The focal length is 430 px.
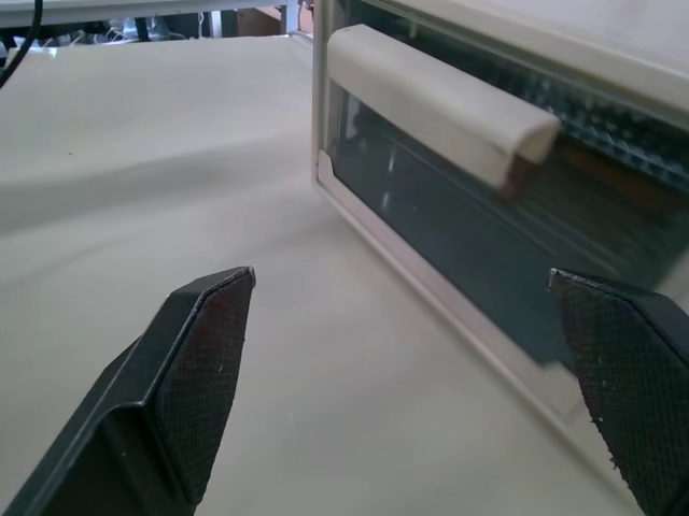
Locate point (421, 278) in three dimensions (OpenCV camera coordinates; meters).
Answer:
(0.056, 0.015, 0.292)

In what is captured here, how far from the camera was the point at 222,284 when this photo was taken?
86 millimetres

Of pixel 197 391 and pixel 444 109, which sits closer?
pixel 197 391

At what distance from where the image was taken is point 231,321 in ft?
0.287

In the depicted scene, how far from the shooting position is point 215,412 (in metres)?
0.076

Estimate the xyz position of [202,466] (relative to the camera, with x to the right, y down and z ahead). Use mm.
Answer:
(-23, 35, 71)

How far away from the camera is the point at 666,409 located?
6.5 centimetres

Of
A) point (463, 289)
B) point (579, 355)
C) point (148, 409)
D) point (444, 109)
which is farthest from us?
point (463, 289)

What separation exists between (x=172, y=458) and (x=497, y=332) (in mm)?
220

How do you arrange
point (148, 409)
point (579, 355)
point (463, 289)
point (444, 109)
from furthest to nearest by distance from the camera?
point (463, 289)
point (444, 109)
point (579, 355)
point (148, 409)

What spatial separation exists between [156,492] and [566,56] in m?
0.185

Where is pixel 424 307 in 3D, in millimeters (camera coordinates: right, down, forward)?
(59, 35, 293)

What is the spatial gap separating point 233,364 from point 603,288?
2.95 inches

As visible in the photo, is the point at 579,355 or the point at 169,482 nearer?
the point at 169,482

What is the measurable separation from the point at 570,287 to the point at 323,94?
257 mm

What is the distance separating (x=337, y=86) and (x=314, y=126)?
0.113 feet

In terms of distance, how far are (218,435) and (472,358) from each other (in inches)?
8.49

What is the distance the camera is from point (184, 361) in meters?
0.066

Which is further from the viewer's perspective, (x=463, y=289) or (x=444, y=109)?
(x=463, y=289)

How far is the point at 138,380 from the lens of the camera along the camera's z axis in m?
0.061

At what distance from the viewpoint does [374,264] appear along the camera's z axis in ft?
1.061

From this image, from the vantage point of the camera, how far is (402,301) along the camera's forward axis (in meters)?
0.297

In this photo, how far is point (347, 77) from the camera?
9.42 inches
